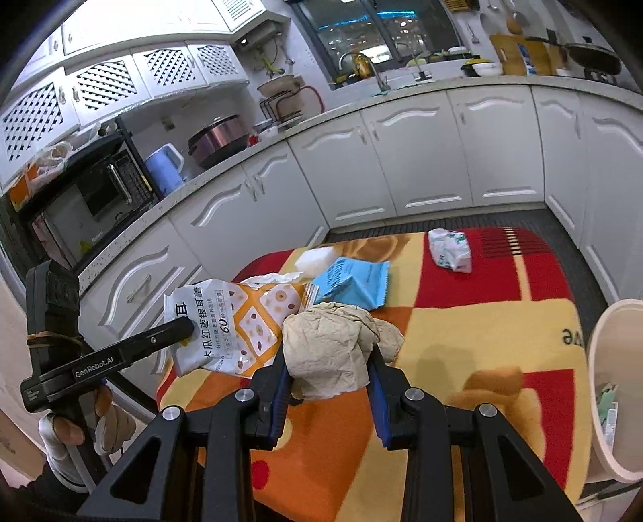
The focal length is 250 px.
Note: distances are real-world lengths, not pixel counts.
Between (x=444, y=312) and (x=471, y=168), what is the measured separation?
3.842ft

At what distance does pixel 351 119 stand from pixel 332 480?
134.8 cm

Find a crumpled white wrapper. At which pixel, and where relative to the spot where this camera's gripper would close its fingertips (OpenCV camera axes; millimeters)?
[450, 249], offset (146, -78, 130)

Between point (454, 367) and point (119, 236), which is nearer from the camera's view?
point (454, 367)

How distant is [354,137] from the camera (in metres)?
1.118

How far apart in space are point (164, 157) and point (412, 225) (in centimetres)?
134.9

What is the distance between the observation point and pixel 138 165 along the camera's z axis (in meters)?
0.612

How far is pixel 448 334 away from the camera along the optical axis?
215mm

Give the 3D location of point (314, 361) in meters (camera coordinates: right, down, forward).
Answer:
(-0.004, 0.029, 0.091)

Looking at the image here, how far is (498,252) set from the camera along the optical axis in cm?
25.7

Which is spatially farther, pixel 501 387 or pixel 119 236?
pixel 119 236

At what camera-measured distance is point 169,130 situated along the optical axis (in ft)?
3.291

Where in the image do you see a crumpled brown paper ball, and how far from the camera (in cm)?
[334,341], 9.3 cm

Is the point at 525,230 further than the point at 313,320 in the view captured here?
Yes

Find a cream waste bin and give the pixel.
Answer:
[611,386]

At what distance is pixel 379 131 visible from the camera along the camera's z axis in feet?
3.449

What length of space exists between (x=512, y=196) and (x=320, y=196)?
3.742 feet

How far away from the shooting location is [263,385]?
0.083m

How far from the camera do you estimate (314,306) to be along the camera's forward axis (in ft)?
0.363

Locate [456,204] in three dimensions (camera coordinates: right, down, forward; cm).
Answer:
(73.4, -44.6, 117.4)
